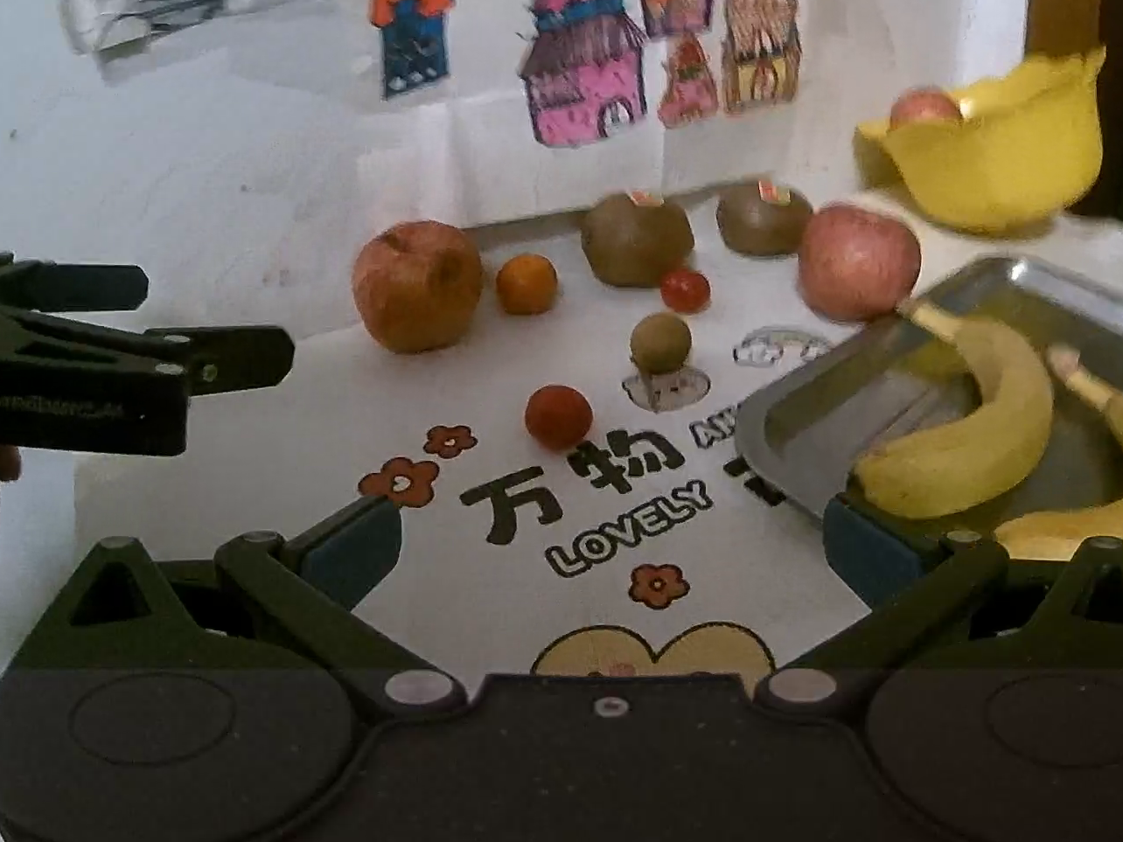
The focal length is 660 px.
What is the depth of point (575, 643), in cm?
18.1
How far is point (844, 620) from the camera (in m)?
0.18
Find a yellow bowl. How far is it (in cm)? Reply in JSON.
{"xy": [1024, 150], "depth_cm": 36.1}
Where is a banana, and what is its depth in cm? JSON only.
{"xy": [942, 470], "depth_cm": 20.6}
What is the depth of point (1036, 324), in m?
0.33
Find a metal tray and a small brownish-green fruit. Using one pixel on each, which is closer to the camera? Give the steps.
Metal tray: pixel (796, 427), depth ≈ 26.2 cm
Small brownish-green fruit: pixel (659, 344), depth ≈ 29.3 cm
Comparison: 26.2 < 29.3
Closer to the camera: metal tray
